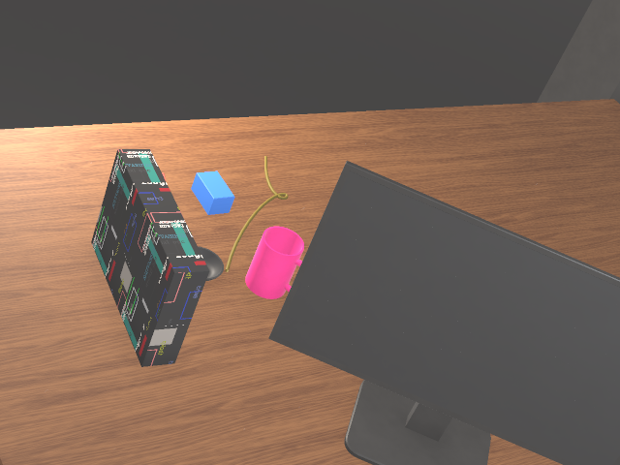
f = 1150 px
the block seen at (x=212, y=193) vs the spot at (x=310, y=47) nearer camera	block seen at (x=212, y=193)
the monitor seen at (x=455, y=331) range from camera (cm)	161
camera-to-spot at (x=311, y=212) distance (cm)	209
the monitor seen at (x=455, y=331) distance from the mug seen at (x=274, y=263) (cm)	35
